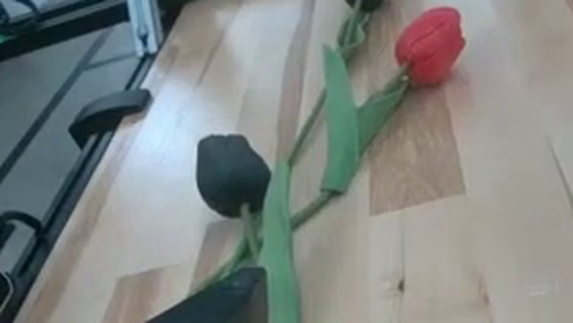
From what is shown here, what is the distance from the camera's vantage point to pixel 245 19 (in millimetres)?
589

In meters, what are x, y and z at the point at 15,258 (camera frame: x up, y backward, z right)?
(-0.054, -0.390, -0.147)

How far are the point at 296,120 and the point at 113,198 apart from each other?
118 mm

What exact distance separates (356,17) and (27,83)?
3.18m

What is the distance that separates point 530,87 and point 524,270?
133 millimetres

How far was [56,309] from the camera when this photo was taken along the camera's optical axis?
1.128ft

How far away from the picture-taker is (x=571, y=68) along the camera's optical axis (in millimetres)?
346

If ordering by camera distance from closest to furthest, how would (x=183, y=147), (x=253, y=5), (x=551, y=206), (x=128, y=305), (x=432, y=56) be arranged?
(x=551, y=206) → (x=128, y=305) → (x=432, y=56) → (x=183, y=147) → (x=253, y=5)

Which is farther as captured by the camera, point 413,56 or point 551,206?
point 413,56

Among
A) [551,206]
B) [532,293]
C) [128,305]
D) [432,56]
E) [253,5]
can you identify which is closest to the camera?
[532,293]

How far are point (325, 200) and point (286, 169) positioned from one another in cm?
3.6

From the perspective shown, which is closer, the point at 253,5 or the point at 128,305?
the point at 128,305

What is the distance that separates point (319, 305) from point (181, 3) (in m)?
0.47

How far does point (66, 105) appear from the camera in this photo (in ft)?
9.77

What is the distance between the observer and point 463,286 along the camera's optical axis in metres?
0.25

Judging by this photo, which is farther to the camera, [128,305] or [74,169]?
[74,169]

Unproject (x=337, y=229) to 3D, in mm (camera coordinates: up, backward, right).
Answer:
(-32, -311, 25)

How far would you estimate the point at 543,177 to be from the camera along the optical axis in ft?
0.94

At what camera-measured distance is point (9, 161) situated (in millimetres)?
2675

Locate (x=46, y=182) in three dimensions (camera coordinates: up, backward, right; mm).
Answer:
(-73, -2456, -822)

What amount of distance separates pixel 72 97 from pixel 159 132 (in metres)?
2.69

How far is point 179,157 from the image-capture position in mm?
426

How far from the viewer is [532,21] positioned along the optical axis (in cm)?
40.3
